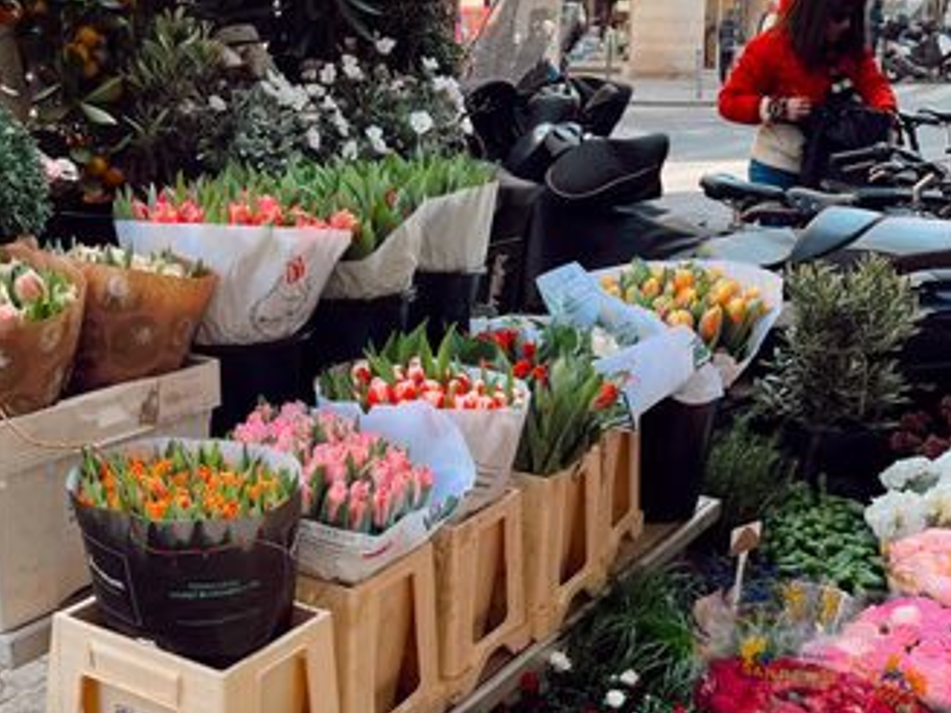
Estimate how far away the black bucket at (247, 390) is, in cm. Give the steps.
Edges: (198, 352), (308, 352)
Real size ≈ 21.9 cm
Size in pixels = 308 − 198 = 110 px
Focal length ≈ 1410 px
Depth = focal length × real size / size in pixels = 1410 × 21.9 / 110 = 280.7 cm
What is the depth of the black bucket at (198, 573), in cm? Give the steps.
Edges: (90, 583), (296, 583)
Real size ≈ 28.9 cm
Size in pixels = 296 − 90 = 206 px
Depth = focal length × real size / size in pixels = 1410 × 28.9 / 206 = 197.8 cm
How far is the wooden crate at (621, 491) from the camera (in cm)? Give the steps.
Edges: (609, 431), (614, 568)
Real size ≈ 31.1 cm
Size in pixels = √((614 − 609)² + (568 − 431)²) = 137 px
Depth = focal length × real size / size in pixels = 1410 × 31.1 / 137 = 320.1 cm
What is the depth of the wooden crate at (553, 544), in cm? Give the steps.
Edges: (535, 476), (547, 640)
Real size ≈ 33.7 cm
Size in pixels = √((547 − 535)² + (640 − 476)²) = 164 px
Depth = focal length × real size / size in pixels = 1410 × 33.7 / 164 = 289.7 cm
